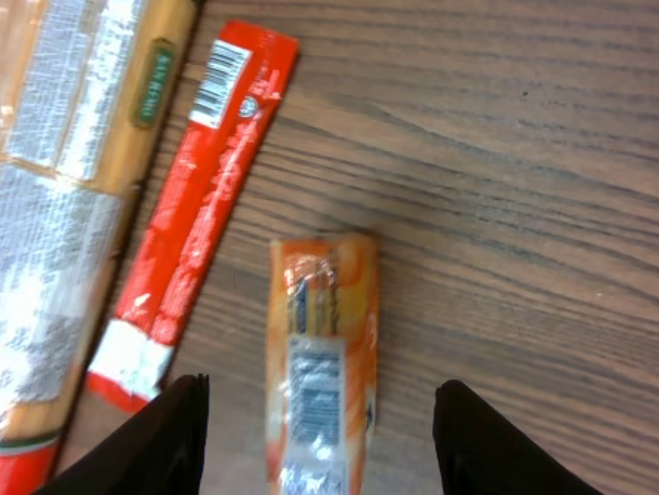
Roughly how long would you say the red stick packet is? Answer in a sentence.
Tip to tip, the red stick packet measures about 156 mm.
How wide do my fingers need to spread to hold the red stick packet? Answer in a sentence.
The real width of the red stick packet is roughly 27 mm.
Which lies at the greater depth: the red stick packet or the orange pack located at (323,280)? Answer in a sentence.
Of the red stick packet and the orange pack located at (323,280), the one farther from the camera is the red stick packet.
